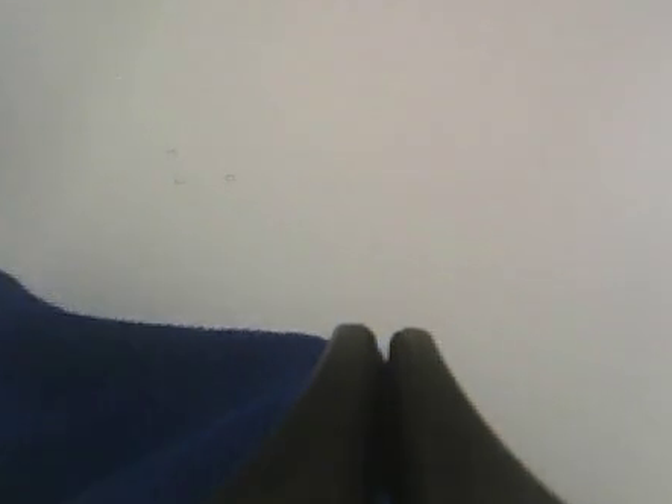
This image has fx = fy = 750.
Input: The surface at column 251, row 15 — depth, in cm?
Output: 48.2
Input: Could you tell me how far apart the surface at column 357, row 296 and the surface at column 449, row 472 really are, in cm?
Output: 34.6
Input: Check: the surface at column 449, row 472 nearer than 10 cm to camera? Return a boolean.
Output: true
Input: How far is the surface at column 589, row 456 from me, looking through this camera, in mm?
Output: 399
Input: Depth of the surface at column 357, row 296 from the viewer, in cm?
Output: 42.5
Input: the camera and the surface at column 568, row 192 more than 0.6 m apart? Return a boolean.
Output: false
